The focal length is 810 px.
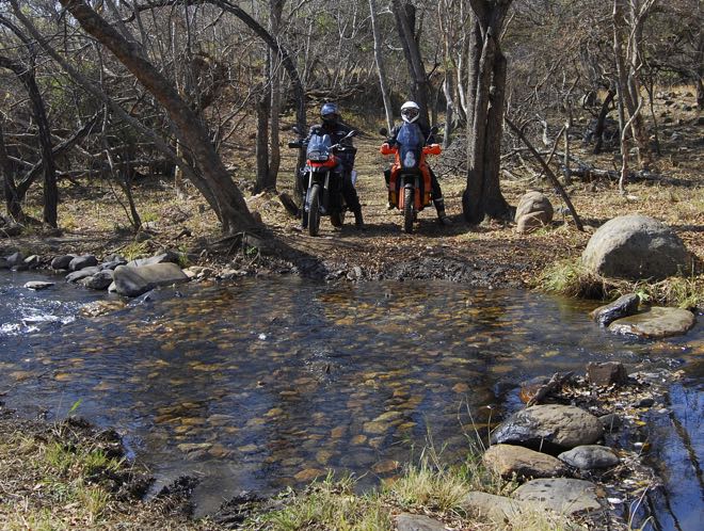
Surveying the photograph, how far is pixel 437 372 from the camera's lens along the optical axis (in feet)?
20.4

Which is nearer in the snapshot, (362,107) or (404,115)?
(404,115)

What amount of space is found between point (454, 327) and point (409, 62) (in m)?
10.7

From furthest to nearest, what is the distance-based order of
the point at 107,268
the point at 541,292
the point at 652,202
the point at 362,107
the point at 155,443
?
the point at 362,107, the point at 652,202, the point at 107,268, the point at 541,292, the point at 155,443

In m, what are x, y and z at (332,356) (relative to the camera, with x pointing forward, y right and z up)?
(6.68, -0.16, -0.75)

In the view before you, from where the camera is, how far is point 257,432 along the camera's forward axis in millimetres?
5160

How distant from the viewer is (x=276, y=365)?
6496 millimetres

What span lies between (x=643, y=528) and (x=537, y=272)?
529cm

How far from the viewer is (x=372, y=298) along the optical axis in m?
8.55

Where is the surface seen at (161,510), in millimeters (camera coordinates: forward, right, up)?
(4047, -955, -1228)

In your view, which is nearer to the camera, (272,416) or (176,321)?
(272,416)

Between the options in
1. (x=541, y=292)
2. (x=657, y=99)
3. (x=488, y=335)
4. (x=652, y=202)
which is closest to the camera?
(x=488, y=335)

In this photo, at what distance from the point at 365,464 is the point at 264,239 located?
5957 millimetres

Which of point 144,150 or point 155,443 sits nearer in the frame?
point 155,443

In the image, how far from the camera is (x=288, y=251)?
1014cm

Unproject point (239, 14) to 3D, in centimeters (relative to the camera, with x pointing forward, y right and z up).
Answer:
(1191, -166, 371)

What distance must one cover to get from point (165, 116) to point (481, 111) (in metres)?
4.32

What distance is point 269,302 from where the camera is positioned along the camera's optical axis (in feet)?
28.2

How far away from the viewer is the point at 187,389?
5996 mm

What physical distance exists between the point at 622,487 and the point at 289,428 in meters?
2.07

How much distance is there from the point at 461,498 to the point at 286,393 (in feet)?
7.09

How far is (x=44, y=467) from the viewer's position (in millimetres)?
4332

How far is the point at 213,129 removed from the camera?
16781mm
